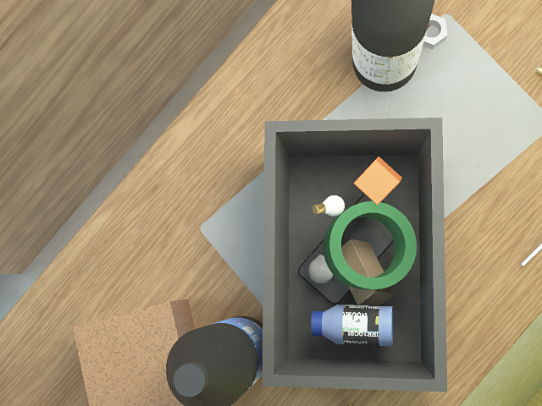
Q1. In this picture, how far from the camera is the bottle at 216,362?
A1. 694 mm

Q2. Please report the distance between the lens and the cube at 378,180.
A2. 824 mm

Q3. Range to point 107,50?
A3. 1248 mm

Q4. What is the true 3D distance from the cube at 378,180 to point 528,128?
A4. 262 mm

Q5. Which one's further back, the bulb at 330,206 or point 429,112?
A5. Point 429,112

